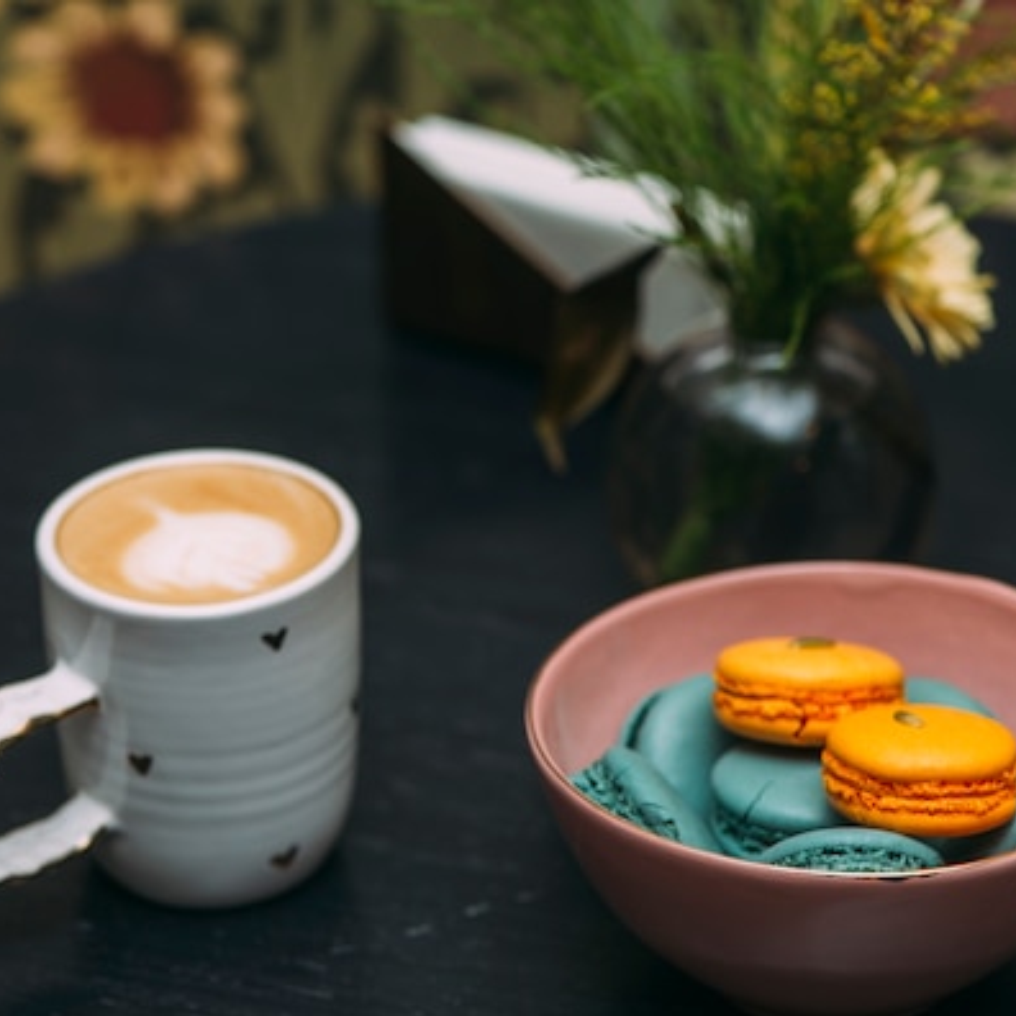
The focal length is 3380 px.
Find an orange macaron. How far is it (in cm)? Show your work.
Pixel: (799, 686)
Edge pixels: (714, 696), (901, 676)
Span in the image = √((901 − 714)² + (696 − 676)²) = 188 px
Physical span ≈ 4.6 cm
Distance = focal length × physical span ÷ span in the image = 3380 × 4.6 ÷ 188 = 82.7 cm
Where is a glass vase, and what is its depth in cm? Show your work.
Pixel: (768, 457)
Edge pixels: (609, 478), (927, 437)
Span in the image = √((927 − 609)² + (478 − 437)²) = 321 px
Physical span ≈ 9.1 cm
Distance = focal length × physical span ÷ span in the image = 3380 × 9.1 ÷ 321 = 95.8 cm
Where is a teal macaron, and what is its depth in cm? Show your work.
Pixel: (853, 850)
Edge pixels: (765, 850), (942, 858)
Span in the image = √((942 − 765)² + (858 − 850)²) = 177 px
Physical span ≈ 4.1 cm
Distance = focal length × physical span ÷ span in the image = 3380 × 4.1 ÷ 177 = 78.3 cm
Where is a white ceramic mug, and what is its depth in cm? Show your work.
Pixel: (178, 686)
Edge pixels: (29, 876), (296, 465)
Span in the image = √((296 − 29)² + (876 − 465)²) = 490 px
Physical span ≈ 12.2 cm
Distance = focal length × physical span ÷ span in the image = 3380 × 12.2 ÷ 490 = 84.2 cm
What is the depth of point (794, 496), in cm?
95.1
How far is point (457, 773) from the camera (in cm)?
92.8
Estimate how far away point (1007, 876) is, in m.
0.769
